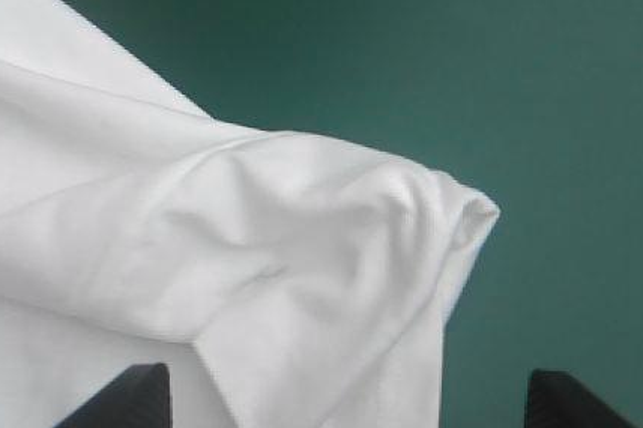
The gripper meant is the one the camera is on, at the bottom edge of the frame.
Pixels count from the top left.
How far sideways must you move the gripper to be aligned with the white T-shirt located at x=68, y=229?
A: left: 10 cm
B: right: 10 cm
A
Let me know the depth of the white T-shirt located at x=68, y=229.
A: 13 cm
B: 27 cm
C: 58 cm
B
